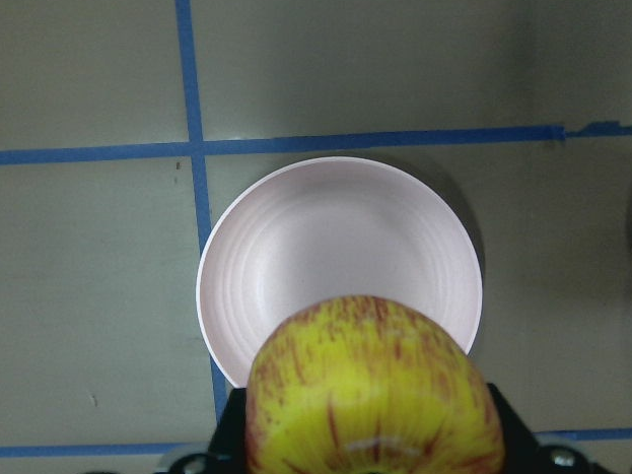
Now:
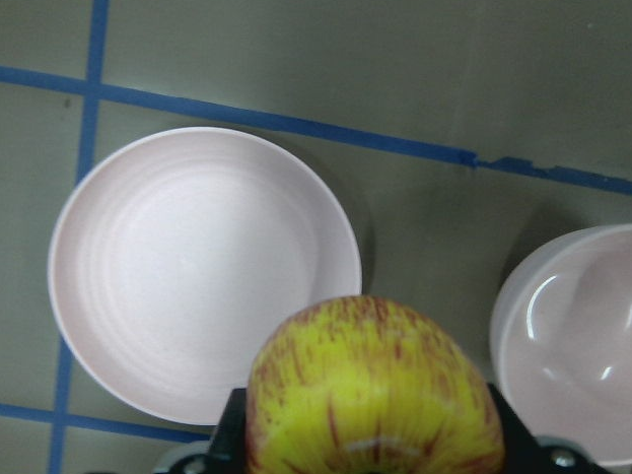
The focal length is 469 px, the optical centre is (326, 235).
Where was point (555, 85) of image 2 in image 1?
[628, 43]
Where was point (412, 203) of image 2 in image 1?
[509, 186]
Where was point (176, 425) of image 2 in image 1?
hidden
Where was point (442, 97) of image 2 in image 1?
[520, 80]
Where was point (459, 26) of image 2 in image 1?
[523, 10]
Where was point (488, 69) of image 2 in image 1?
[559, 43]
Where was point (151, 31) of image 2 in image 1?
[239, 85]
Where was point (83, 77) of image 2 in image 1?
[187, 139]
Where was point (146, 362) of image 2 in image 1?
hidden
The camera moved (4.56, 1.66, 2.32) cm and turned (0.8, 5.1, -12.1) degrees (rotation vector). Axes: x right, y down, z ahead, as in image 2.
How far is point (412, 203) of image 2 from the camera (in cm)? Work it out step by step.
Same point in image 1: (509, 186)
Lens distortion: small
Corrected for the turn = (509, 186) rotated by (-0.8, -5.1, 12.1) degrees = (468, 228)
Shift in x = 468 - 412 = 56 px
Pixels from centre = 468 - 326 = 142 px
Depth = (focal length * move right - pixels from centre * move ahead) / shift = (469 * 4.56 - 142 * 2.32) / 56 = (2138.64 - 329.44) / 56 = 1809.2 / 56 = 32.3 cm
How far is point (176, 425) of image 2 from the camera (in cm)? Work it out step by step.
Same point in image 1: hidden, so can't triangulate
Depth ~ 35.2 cm
